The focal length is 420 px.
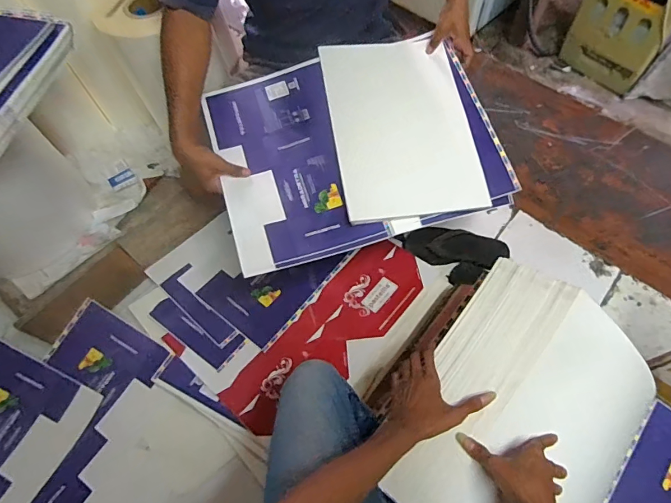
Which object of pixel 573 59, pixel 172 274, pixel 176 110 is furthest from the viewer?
pixel 573 59

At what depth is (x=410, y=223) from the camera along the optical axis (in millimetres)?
817

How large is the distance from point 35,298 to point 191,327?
0.309 metres

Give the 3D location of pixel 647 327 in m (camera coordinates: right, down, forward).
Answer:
(0.747, 0.182, 0.935)

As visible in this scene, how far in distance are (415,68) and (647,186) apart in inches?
29.59

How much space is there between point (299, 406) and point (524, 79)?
4.163 feet

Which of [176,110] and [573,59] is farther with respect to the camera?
[573,59]

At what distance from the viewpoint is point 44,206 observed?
3.088 feet

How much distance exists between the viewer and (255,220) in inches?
32.60

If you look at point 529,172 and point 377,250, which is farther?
point 529,172

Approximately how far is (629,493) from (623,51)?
4.166 feet

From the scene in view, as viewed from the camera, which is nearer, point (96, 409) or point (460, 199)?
point (460, 199)

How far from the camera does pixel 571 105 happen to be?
1277 mm

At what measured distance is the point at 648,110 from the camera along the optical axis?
1301mm

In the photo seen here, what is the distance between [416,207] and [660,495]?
665mm

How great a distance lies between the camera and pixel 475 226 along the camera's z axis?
1091 mm

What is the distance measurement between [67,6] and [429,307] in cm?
98.9

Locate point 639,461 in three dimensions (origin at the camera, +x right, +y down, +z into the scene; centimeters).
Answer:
(54.2, 37.5, 69.8)

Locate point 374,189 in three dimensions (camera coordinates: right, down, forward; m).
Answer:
(0.080, -0.124, 0.834)

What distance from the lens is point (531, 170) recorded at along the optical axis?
3.875 feet

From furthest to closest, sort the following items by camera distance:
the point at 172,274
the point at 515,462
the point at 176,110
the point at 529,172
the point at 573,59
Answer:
the point at 573,59 → the point at 529,172 → the point at 172,274 → the point at 176,110 → the point at 515,462

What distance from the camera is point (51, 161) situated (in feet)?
3.128

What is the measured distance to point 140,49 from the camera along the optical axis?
92.8cm
